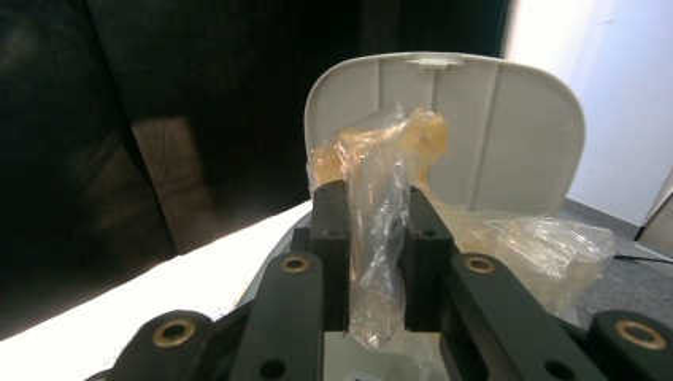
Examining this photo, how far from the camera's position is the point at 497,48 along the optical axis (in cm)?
131.2

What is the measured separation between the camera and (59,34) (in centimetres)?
79.3

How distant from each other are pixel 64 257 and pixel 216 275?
43.1 centimetres

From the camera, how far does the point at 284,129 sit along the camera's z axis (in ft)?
4.18

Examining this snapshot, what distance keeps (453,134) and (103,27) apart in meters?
0.97

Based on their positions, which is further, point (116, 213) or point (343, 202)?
point (116, 213)

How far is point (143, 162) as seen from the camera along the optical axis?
103.1 cm

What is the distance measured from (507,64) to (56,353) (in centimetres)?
122.4

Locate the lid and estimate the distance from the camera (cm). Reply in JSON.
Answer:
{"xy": [494, 134], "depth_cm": 20.1}

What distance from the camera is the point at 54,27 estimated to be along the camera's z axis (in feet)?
2.57

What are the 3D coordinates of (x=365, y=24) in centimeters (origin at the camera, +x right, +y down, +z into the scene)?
(11.2, -61.9, 128.7)

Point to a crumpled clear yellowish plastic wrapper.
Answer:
(381,223)

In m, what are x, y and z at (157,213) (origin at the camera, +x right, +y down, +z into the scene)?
(-0.583, 0.077, 1.127)

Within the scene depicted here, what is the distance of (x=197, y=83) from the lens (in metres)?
1.02

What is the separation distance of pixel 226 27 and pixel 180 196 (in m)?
0.55

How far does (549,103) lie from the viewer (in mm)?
180

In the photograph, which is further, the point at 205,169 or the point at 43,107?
the point at 205,169

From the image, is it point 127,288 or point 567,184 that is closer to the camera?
point 567,184

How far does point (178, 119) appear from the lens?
1037 mm
